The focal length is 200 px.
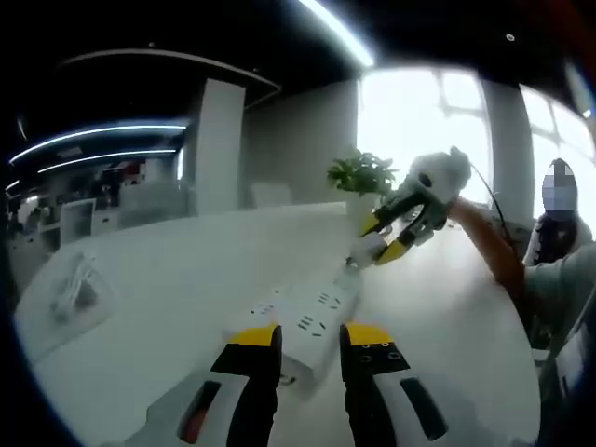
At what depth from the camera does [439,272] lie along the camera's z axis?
13.10 inches

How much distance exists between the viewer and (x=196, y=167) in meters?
2.290

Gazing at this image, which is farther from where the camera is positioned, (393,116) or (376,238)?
(393,116)

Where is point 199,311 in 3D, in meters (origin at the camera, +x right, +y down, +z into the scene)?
(-0.127, 0.091, 0.199)

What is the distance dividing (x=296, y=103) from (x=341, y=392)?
128.77 inches

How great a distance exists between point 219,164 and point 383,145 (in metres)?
2.245

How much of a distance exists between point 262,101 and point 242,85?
1.949ft

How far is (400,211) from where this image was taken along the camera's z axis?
10.89 inches

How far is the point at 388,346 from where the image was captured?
0.078 metres

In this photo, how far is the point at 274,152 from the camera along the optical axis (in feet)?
9.739

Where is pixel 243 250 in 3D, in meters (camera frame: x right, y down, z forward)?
(-0.139, 0.033, 0.427)

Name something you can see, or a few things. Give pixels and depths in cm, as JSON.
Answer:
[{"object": "power strip", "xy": [312, 312], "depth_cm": 18.0}]

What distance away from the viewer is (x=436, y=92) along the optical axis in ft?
4.858

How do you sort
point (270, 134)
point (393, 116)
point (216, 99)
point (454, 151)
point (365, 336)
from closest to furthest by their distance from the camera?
point (365, 336) < point (454, 151) < point (393, 116) < point (216, 99) < point (270, 134)

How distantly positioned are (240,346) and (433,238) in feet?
2.425

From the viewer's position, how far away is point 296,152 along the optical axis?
8.973 feet

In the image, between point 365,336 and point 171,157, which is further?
point 171,157

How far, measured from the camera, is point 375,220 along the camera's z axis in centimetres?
28.6
